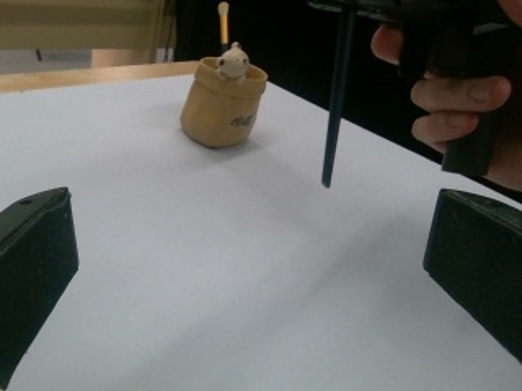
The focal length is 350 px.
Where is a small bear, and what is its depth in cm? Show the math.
Pixel: (234, 61)
Edge pixels: (223, 54), (245, 79)
Apparent size = sqrt((245 - 223)^2 + (79 - 54)^2) = 33 px
True size: about 3.1 cm
Depth = focal length * true size / apparent size = 350 * 3.1 / 33 = 32.9 cm
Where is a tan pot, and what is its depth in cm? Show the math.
Pixel: (222, 103)
Edge pixels: (189, 93), (256, 113)
Apparent size = sqrt((256 - 189)^2 + (113 - 93)^2) = 70 px
True size: about 7.4 cm
Depth = focal length * true size / apparent size = 350 * 7.4 / 70 = 37.0 cm
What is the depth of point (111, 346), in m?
0.18
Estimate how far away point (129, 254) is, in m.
0.23
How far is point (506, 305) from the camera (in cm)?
6.8
